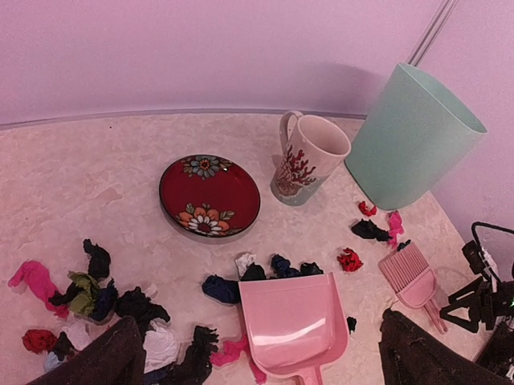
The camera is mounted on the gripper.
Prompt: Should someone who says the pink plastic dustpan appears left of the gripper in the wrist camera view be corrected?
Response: yes

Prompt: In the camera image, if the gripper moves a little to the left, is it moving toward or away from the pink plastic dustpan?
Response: away from

